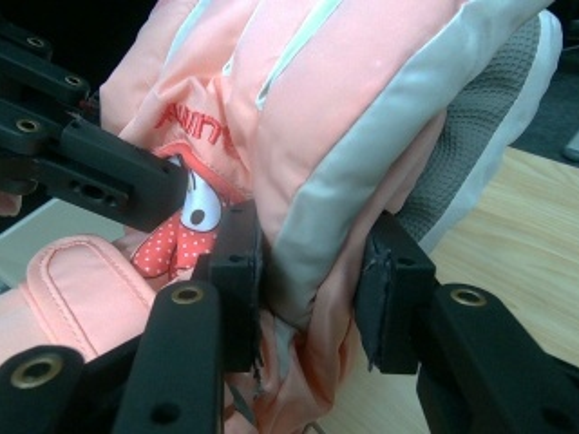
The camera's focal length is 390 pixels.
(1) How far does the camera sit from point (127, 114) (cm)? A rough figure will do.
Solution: Close to 11cm.
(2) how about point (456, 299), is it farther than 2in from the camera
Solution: yes
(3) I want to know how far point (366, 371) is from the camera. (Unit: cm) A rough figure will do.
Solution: 31cm.
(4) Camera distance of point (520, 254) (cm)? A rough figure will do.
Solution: It's roughly 37cm from the lens.
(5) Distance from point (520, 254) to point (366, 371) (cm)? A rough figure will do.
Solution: Roughly 18cm.
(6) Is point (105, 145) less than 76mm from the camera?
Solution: no
